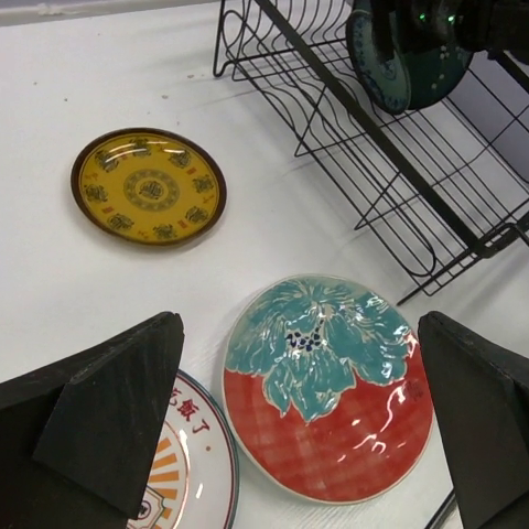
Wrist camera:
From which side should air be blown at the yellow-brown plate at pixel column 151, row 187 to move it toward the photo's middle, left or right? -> left
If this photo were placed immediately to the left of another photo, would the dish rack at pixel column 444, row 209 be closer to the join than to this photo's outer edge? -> yes
